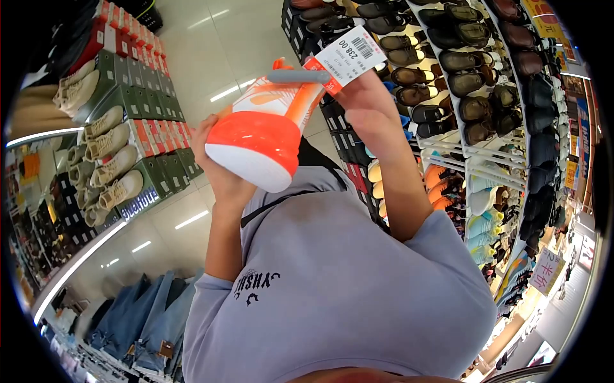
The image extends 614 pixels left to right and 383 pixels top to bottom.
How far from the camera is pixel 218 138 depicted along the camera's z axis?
6.46 inches

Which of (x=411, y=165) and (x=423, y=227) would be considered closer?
(x=411, y=165)

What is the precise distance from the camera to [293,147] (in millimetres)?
179

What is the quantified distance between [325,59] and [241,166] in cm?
13.2

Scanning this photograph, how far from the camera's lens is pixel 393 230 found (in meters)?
0.32

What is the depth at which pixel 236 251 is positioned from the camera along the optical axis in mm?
309

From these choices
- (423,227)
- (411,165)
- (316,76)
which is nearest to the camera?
(316,76)

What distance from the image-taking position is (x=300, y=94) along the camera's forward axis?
0.572 ft

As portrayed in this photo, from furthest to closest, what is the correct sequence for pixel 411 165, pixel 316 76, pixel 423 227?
pixel 423 227 > pixel 411 165 > pixel 316 76

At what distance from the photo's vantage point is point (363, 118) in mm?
169

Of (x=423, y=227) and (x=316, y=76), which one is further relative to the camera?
(x=423, y=227)

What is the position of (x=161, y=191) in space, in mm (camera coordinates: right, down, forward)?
(-636, 15, 678)

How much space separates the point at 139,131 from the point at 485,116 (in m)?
1.52

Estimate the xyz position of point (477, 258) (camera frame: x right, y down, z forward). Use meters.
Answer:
(1.031, 0.428, 0.811)

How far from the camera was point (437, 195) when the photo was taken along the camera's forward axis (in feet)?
3.38

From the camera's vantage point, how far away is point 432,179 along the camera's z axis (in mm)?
1004

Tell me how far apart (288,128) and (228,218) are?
17.2cm

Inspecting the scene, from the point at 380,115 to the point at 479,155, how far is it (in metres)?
0.90

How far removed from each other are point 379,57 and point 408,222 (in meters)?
0.26

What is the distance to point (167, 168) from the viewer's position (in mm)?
792

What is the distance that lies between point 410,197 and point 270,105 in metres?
0.23

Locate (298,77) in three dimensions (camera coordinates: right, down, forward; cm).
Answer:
(-0.9, -10.3, 16.2)
